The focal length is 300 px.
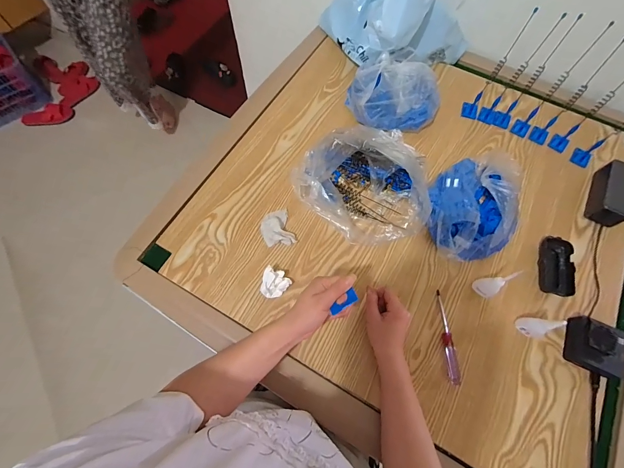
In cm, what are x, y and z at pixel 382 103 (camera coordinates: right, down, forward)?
(14.5, -26.9, 62.4)

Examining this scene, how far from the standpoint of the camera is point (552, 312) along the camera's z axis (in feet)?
1.777

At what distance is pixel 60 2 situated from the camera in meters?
1.079

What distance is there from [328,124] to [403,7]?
10.22 inches

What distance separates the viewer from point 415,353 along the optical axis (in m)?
0.513

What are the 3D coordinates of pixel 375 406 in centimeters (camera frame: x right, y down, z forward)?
(10.1, 27.3, 47.9)

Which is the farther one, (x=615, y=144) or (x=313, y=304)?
(x=615, y=144)

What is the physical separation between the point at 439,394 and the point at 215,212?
51.3 cm

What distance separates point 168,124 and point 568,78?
5.471 feet

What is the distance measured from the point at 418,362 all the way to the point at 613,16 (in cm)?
66.5

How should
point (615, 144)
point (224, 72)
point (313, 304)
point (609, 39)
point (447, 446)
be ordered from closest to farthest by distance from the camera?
point (313, 304) < point (447, 446) < point (609, 39) < point (615, 144) < point (224, 72)

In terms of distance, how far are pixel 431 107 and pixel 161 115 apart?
139.4cm

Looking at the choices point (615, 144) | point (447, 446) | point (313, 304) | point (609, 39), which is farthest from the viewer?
point (615, 144)

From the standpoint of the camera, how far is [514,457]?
46.1cm

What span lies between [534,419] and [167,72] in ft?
6.805

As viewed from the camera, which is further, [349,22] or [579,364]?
[349,22]

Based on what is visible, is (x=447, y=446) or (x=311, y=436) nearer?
(x=311, y=436)

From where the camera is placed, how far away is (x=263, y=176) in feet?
2.096

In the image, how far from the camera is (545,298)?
55.5 cm

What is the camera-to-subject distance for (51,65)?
74.32 inches

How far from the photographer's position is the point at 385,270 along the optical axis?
0.566 m

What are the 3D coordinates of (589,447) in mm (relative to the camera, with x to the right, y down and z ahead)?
(429, 331, 468)

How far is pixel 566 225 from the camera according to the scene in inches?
23.97
